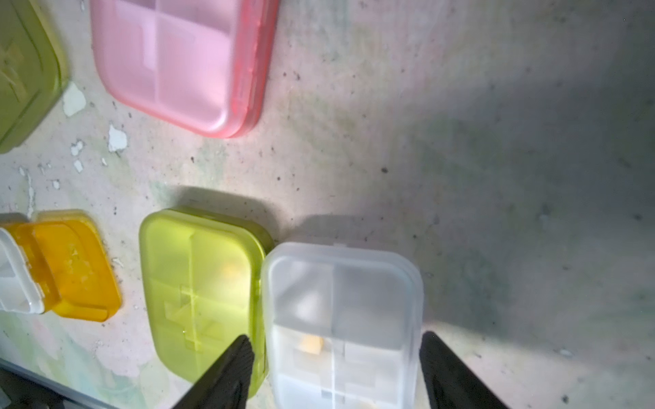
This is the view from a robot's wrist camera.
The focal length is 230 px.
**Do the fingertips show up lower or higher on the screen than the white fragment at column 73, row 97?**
The fingertips are lower in the image.

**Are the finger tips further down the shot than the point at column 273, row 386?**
No.

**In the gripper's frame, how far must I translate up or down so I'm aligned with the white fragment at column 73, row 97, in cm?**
It's 8.3 cm up in the gripper's frame.

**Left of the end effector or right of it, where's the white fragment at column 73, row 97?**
For the white fragment at column 73, row 97, it's left.

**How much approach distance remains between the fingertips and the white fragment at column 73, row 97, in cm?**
The white fragment at column 73, row 97: 8.2 cm.

